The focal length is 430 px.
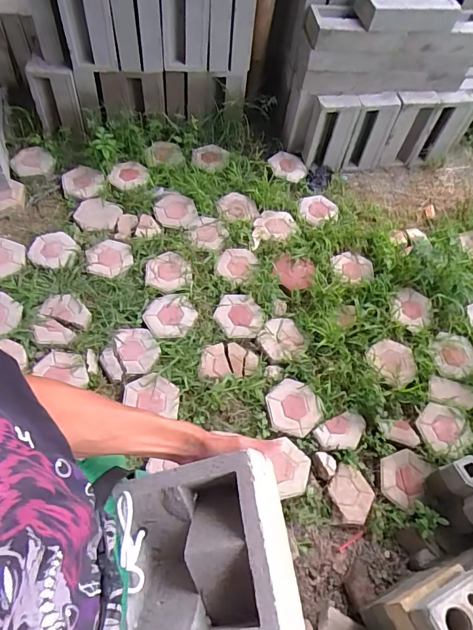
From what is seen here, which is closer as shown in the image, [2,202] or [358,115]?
[2,202]

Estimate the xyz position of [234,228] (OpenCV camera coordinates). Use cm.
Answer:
(-0.7, -37.4, 185.5)

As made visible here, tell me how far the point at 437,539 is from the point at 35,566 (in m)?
1.366

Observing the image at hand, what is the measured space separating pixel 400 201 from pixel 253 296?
0.991m

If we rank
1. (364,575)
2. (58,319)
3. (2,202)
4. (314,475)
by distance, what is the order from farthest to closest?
(2,202), (58,319), (314,475), (364,575)

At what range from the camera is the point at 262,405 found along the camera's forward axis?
1.554 m

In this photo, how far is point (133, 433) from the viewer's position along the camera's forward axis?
518 millimetres

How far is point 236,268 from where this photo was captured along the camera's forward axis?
1.785 meters

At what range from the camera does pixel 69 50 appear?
1618 mm

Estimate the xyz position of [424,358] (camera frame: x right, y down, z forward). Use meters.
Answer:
(0.719, 0.166, 1.631)

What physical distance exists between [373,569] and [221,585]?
3.570 ft

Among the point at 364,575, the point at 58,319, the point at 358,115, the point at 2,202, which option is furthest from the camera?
the point at 358,115

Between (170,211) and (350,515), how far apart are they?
1389 mm

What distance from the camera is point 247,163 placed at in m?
2.043

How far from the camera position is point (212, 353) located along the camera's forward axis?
5.308 ft

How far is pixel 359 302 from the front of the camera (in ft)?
5.701

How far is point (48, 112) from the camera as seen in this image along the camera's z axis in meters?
1.841

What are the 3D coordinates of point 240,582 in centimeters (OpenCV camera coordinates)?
(0.5, 30.6, 48.8)

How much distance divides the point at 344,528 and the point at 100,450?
114.7 centimetres

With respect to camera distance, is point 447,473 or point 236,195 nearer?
point 447,473

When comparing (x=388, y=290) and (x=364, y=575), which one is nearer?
(x=364, y=575)

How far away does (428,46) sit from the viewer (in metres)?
1.867

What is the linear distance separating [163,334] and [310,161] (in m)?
1.229
